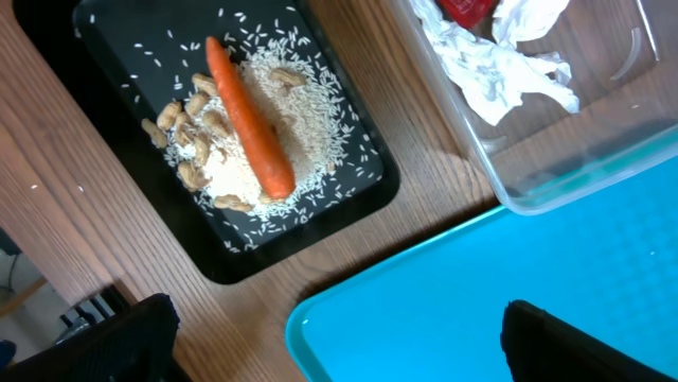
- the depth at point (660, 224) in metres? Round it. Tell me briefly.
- 0.30m from the camera.
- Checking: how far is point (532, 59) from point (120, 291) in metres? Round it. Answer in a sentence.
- It comes to 0.42m.
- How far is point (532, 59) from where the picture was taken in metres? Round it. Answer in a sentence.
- It's 0.24m away.
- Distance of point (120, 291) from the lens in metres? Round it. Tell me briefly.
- Maybe 0.35m.
